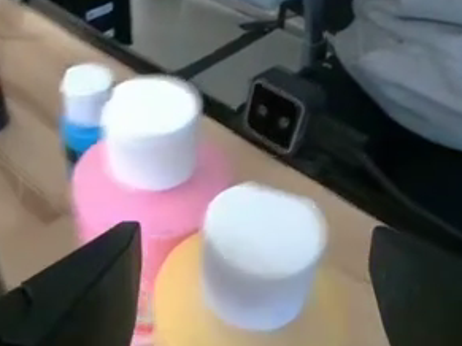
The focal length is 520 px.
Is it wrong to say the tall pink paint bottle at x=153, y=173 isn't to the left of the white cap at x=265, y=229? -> yes
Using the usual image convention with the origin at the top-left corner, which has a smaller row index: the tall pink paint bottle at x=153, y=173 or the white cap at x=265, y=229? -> the tall pink paint bottle
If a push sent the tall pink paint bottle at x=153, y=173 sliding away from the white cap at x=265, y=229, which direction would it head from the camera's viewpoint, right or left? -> left
